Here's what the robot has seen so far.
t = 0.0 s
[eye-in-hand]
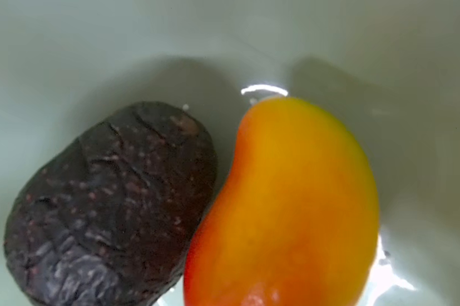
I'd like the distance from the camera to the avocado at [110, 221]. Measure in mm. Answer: 102 mm.
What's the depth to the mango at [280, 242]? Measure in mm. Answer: 92 mm.
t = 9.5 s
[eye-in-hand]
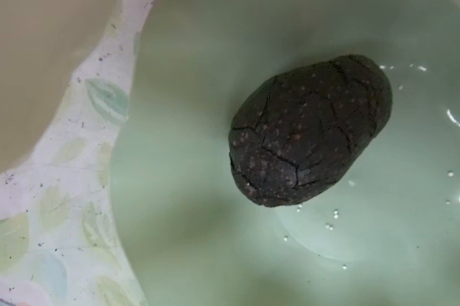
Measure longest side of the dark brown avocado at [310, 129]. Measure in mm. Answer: 80 mm.
